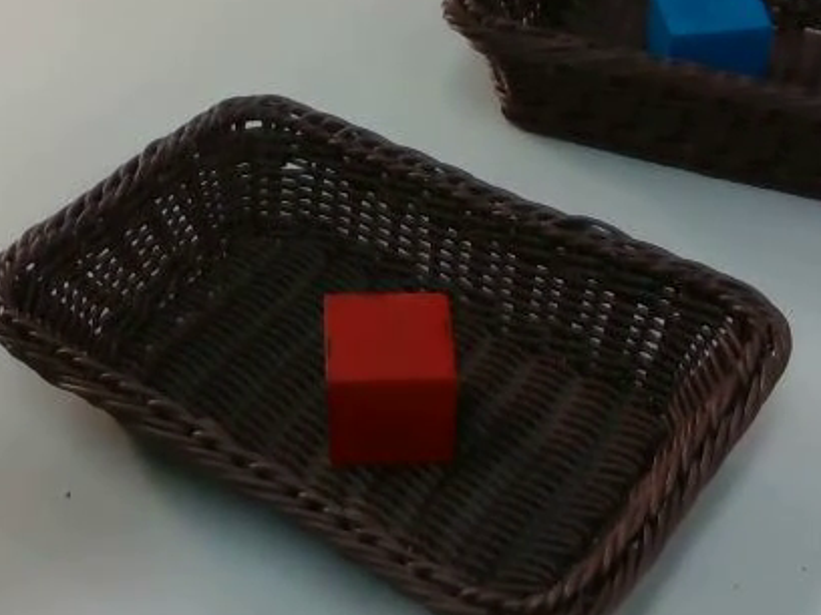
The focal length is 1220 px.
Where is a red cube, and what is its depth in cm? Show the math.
Location: (389, 376)
Edges: (391, 292), (391, 465)
Size in pixels = 465 - 292 = 173 px
True size ~ 6.9 cm
Depth = focal length * true size / size in pixels = 1220 * 6.9 / 173 = 48.7 cm
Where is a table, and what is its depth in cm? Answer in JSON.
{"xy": [3, 605], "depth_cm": 47.2}
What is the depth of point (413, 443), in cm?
48.6
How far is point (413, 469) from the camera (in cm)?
49.7
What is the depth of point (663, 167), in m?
0.643
